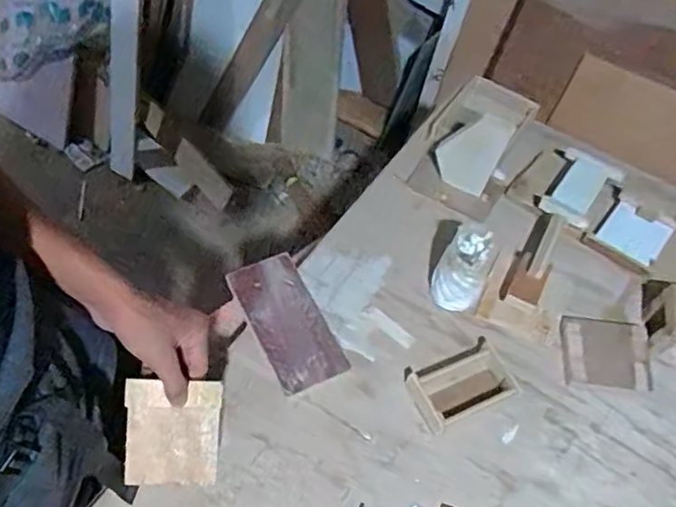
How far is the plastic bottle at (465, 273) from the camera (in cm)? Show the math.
Endpoints: (480, 224), (445, 311)
True size ≈ 12.0 cm
Size in pixels = sqrt((480 - 445)^2 + (311 - 224)^2) = 94 px
Focal length ≈ 610 px
Depth = focal length * true size / size in pixels = 610 * 12.0 / 94 = 77.9 cm
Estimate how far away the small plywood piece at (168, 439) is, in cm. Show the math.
Endpoints: (152, 378), (152, 486)
True size ≈ 10.2 cm
Size in pixels = 486 - 378 = 108 px
Depth = focal length * true size / size in pixels = 610 * 10.2 / 108 = 57.6 cm
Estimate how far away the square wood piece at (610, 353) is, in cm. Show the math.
Endpoints: (560, 352), (648, 352)
True size ≈ 11.1 cm
Size in pixels = 648 - 560 = 88 px
Depth = focal length * true size / size in pixels = 610 * 11.1 / 88 = 76.9 cm
